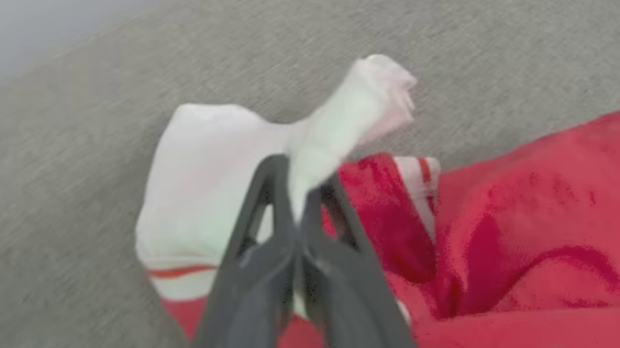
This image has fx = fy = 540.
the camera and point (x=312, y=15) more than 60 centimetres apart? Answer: No.
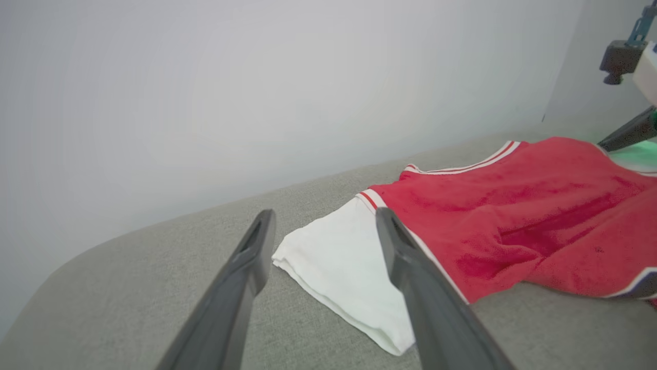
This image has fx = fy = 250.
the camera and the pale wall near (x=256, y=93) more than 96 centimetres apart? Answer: No.
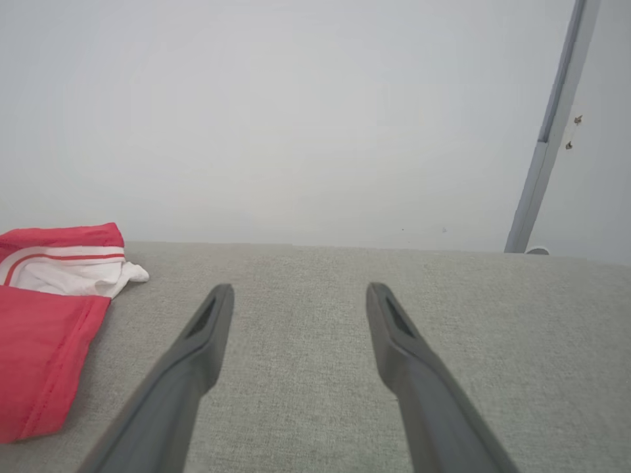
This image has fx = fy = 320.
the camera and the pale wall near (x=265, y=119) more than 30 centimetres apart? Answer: Yes.
